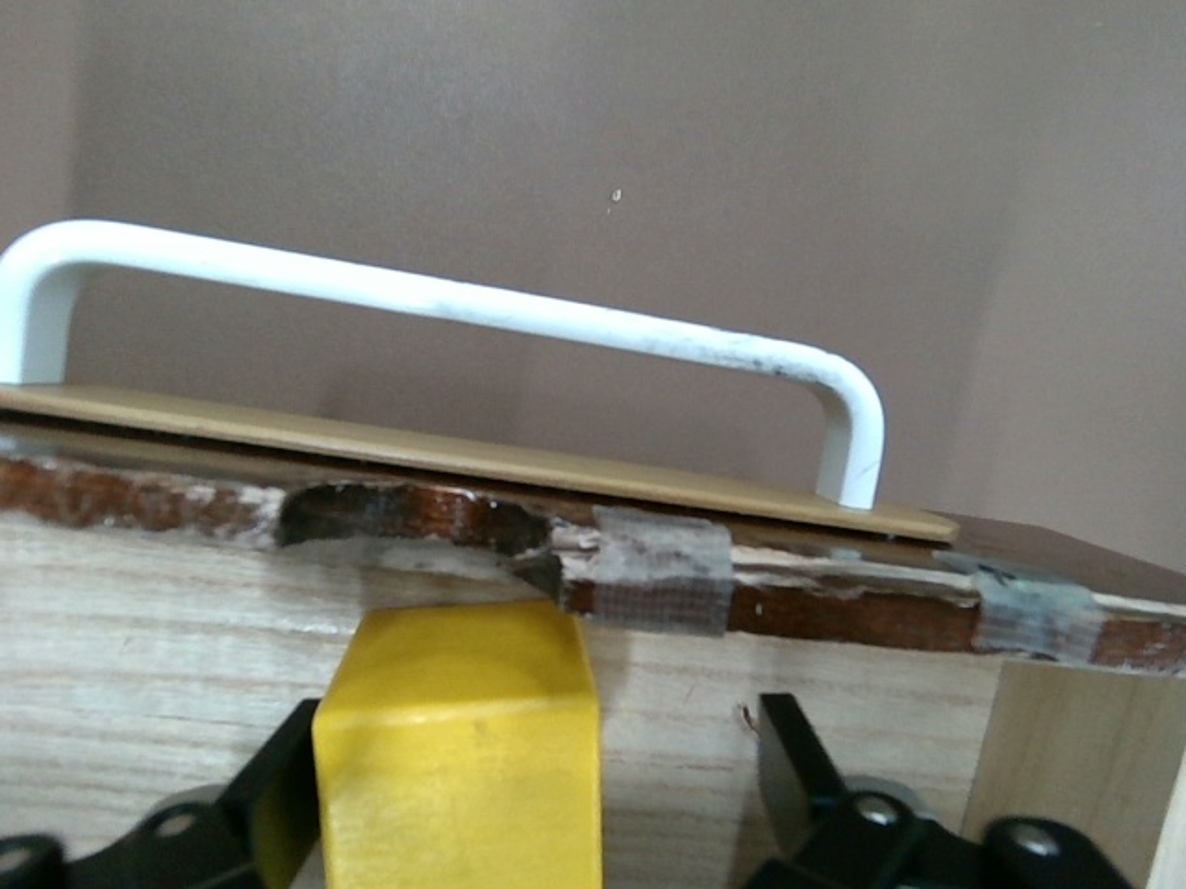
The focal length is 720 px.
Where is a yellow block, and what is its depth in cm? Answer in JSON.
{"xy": [458, 726], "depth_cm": 12.0}
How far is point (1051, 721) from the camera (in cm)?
16.9
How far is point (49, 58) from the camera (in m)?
0.236
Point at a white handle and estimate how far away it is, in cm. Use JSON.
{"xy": [47, 267], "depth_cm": 11.9}
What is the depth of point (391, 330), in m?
0.266
